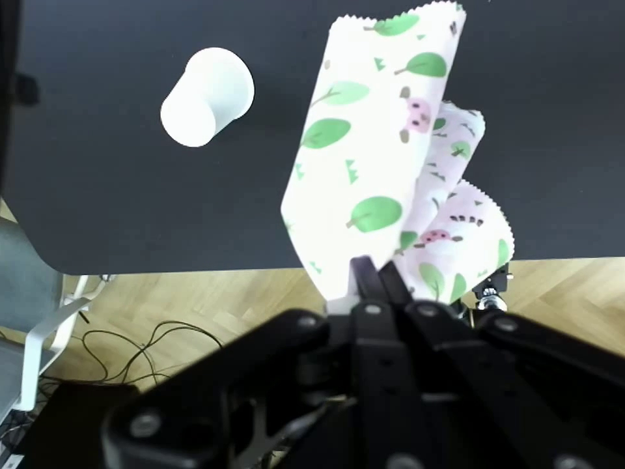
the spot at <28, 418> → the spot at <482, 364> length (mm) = 2724
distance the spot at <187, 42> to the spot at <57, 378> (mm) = 2496
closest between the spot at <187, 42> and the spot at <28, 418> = spot at <187, 42>
